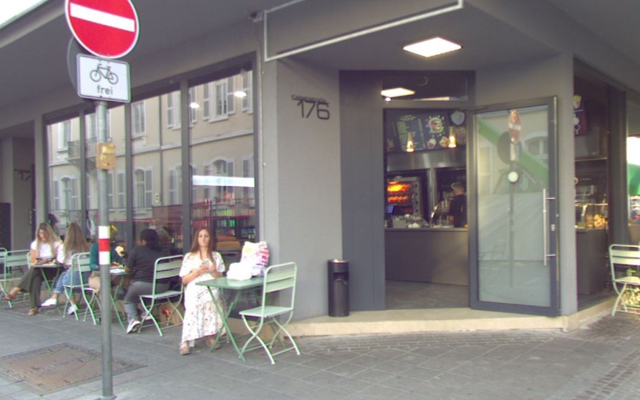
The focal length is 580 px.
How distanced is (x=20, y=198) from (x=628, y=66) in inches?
462

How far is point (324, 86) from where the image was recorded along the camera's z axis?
261 inches

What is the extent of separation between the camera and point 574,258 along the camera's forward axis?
627 centimetres

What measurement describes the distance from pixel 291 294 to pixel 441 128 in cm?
601

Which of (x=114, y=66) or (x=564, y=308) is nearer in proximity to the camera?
(x=114, y=66)

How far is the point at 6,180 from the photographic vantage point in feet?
41.8

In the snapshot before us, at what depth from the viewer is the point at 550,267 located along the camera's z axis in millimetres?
6356

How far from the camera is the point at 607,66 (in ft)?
24.0

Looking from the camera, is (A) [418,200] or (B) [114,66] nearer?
(B) [114,66]

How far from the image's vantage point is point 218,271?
6.31 m

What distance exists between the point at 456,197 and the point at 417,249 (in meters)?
2.86

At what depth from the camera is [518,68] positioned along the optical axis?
6635 mm

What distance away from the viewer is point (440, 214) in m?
11.9

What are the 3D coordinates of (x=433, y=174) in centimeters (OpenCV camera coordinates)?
(233, -50, 1185)

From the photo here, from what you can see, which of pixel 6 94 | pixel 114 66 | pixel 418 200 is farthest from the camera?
pixel 418 200

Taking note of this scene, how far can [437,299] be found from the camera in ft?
24.7

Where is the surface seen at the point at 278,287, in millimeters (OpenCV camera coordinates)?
(-379, 791, 5417)

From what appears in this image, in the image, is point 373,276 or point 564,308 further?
point 373,276

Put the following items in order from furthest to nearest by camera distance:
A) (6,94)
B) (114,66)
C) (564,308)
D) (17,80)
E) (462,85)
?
(6,94), (17,80), (462,85), (564,308), (114,66)

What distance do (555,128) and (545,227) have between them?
3.47 feet

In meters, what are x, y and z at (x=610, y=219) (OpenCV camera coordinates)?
(4.73, 0.32, 9.30)

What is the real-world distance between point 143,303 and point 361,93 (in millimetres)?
3706

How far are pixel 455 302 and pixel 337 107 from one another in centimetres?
273
